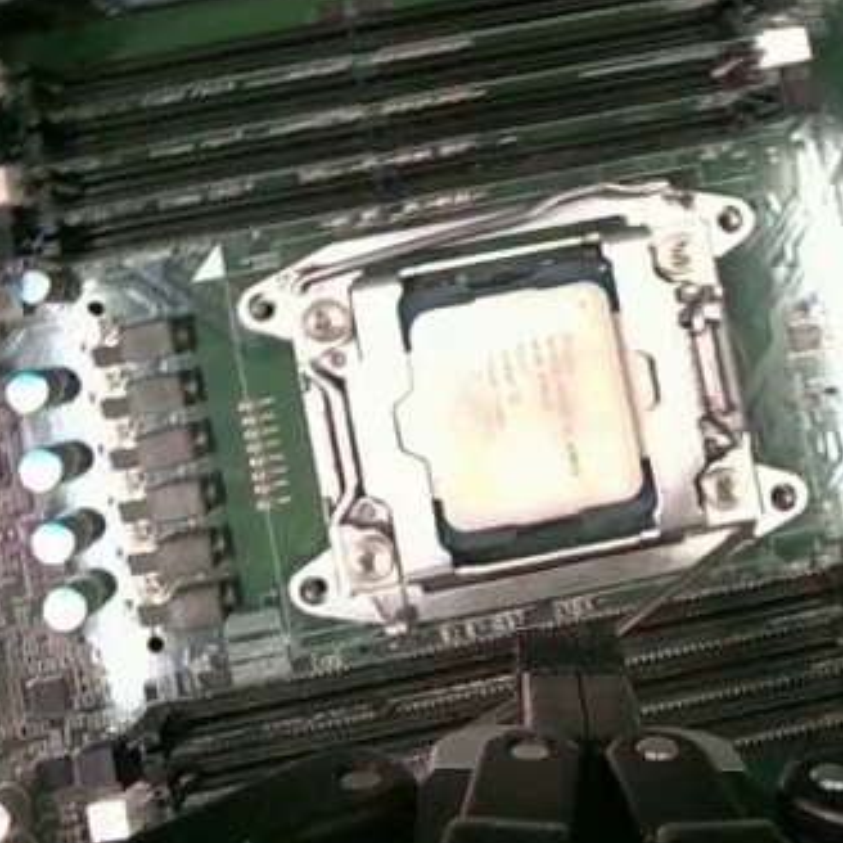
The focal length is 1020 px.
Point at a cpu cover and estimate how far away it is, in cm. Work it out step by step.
Pixel: (651, 268)
Edge pixels: (313, 442), (733, 365)
Size in the image = √((733 - 313)² + (442 - 365)²) = 427 px
Physical size ≈ 8.3 cm
Distance from the camera = focal length × physical size / size in the image = 1020 × 8.3 / 427 = 19.8 cm
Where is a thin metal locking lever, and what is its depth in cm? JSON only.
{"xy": [687, 571], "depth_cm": 20.0}
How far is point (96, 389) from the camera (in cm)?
19.8
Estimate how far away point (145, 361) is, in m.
0.193
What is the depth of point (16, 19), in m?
0.197
